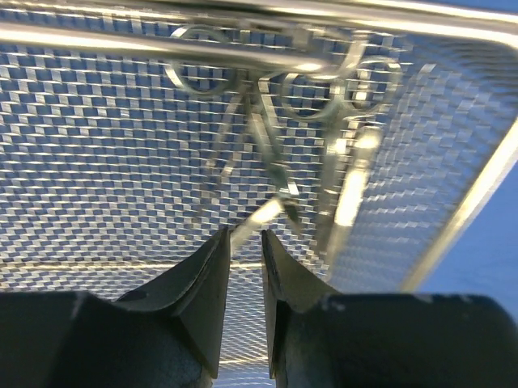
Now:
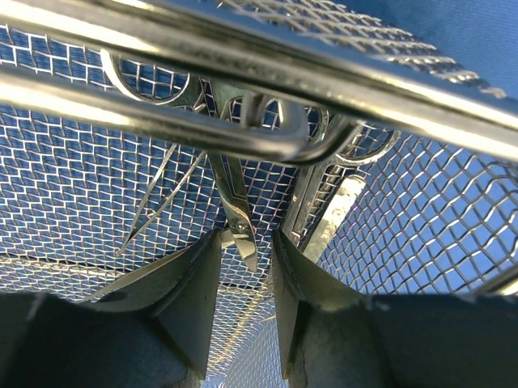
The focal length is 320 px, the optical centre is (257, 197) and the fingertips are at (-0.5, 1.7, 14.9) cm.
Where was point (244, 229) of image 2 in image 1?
[286, 197]
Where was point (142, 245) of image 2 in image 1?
[202, 228]
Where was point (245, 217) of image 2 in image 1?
[284, 184]
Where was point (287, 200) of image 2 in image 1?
[317, 161]
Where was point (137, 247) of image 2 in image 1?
[198, 231]
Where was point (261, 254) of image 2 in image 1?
[303, 219]
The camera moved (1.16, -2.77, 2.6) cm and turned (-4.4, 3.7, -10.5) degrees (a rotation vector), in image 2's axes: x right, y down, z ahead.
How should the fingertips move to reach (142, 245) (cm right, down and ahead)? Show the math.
In image 1: (202, 228)
Lens distortion: small
Corrected for the turn = (202, 228) rotated by (4.4, -3.7, 10.5) degrees = (178, 191)
Parallax in y = 191 - 245 = -54 px
Pixels from centre = 191 - 197 = -6 px
Depth = (focal length * move down - pixels from centre * move ahead) / parallax = (320 * (-2.77) - (-6) * 2.6) / (-54) = (-886.4 - (-15.6)) / (-54) = -870.8 / (-54) = 16.1 cm
Right of the camera = (x - centre x) * depth / focal length = (142 - 257) * 16.1 / 320 = -5.8 cm
Down from the camera = (y - centre y) * depth / focal length = (245 - 197) * 16.1 / 320 = 2.4 cm
From the fingertips = (right, down, depth) - fingertips = (-5.8, 2.4, 16.1) - (-0.5, 1.7, 14.9) = (-5.3, 0.7, 1.2) cm
Is that point where the fingertips would close? no
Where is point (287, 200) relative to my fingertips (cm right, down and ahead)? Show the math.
In image 1: (317, 161)
Lens distortion: small
Corrected for the turn = (317, 161) rotated by (4.4, -3.7, 10.5) degrees = (304, 146)
Parallax in y = 146 - 200 = -54 px
Pixels from centre = 146 - 197 = -51 px
Depth = (focal length * move down - pixels from centre * move ahead) / parallax = (320 * (-2.77) - (-51) * 2.6) / (-54) = (-886.4 - (-132.6)) / (-54) = -753.8 / (-54) = 14.0 cm
Right of the camera = (x - centre x) * depth / focal length = (287 - 257) * 14.0 / 320 = 1.3 cm
Down from the camera = (y - centre y) * depth / focal length = (200 - 197) * 14.0 / 320 = 0.1 cm
From the fingertips = (right, down, depth) - fingertips = (1.3, 0.1, 14.0) - (-0.5, 1.7, 14.9) = (1.8, -1.6, -0.9) cm
Is that point where the fingertips would close? maybe
